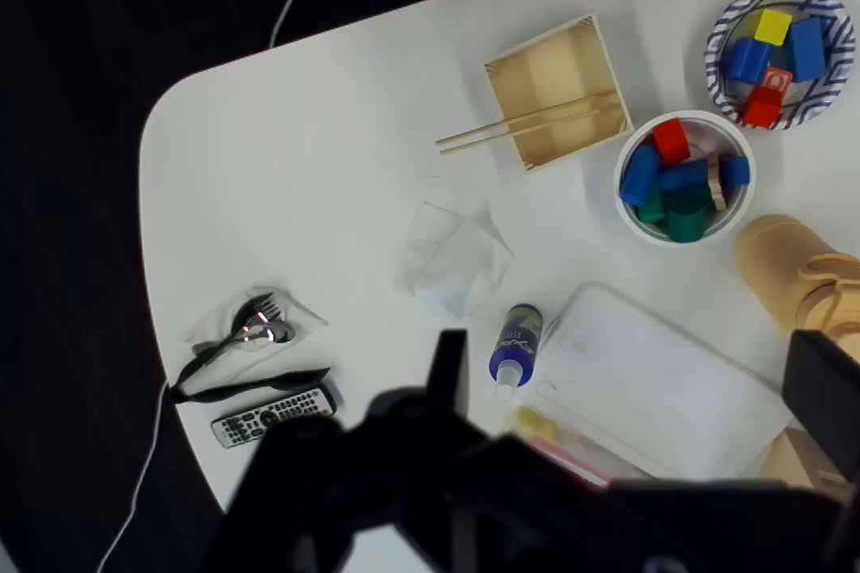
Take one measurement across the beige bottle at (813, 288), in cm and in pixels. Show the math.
Actual size ≈ 8.6 cm
Opposite edges: (785, 333), (837, 253)
Size in pixels = √((837 − 785)² + (333 − 253)²) = 95 px
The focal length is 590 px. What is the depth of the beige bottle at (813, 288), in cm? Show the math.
Depth = focal length × actual size / size in pixels = 590 × 8.6 / 95 = 53.4 cm
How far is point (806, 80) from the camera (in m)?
0.616
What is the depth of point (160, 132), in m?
0.774
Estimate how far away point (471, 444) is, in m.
0.099
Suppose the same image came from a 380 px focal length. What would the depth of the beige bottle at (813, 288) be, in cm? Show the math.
Depth = focal length × actual size / size in pixels = 380 × 8.6 / 95 = 34.4 cm
